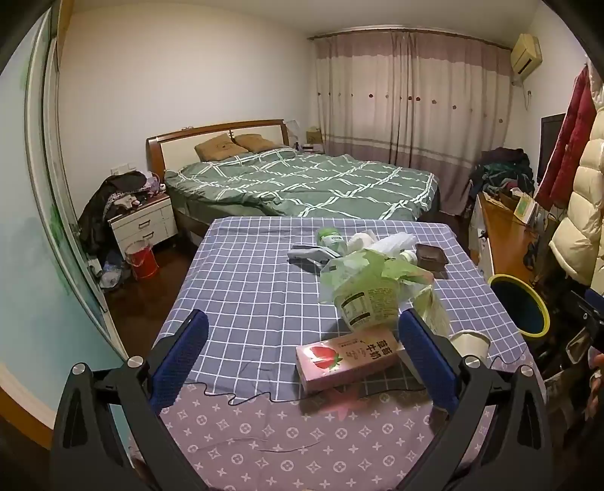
Give me the range from the camera to the spot at pixel (283,159). (in millimeters)
Answer: Looks like 2223 mm.
Can you tell how far the spot at pixel (291,359) is from the camera, in millimeters?
Answer: 278 mm or so.
Give a pixel on the green-and-white yogurt cup, and its distance along the optical axis in millimeters.
Answer: (368,302), 272 mm
Find a brown plastic tray and give the pixel.
Answer: (431,257)
